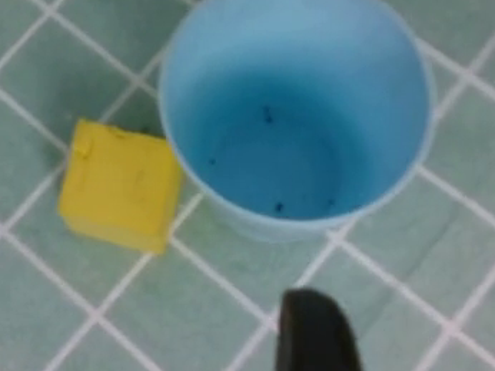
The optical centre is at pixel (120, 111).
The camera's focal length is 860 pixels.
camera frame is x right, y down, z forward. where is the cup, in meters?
(0.070, -0.004, 0.350)
